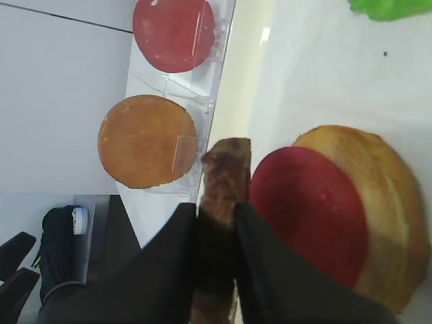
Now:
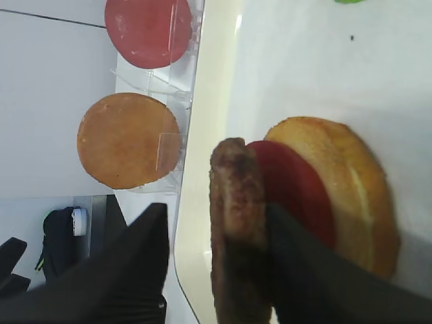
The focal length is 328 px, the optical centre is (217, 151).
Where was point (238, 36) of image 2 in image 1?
[265, 46]
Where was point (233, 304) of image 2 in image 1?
moved
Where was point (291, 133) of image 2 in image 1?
[323, 141]
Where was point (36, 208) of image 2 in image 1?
[36, 205]
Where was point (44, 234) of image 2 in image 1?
[43, 231]
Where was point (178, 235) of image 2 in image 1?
hidden
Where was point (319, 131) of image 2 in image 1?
[353, 141]
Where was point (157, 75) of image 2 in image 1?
[174, 79]
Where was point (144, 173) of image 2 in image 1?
[161, 174]
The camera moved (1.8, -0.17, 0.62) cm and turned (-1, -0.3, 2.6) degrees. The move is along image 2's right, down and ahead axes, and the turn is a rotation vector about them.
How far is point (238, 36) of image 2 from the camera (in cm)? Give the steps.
Match in image 1: (265, 46)
Lens distortion: small
Without the rotation = (265, 46) rotated by (1, 0.3, -2.6) degrees = (262, 37)
Parallax in x = 262 - 238 = 24 px
Pixels from centre = 262 - 217 = 45 px
Depth = (focal length * move right - pixels from centre * move ahead) / parallax = (328 * 1.8 - 45 * 0.62) / 24 = (590.4 - 27.9) / 24 = 562.5 / 24 = 23.4 cm
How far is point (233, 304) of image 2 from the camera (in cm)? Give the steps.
Match in image 1: it moved, so can't triangulate
Depth by eye ~ 10.6 cm
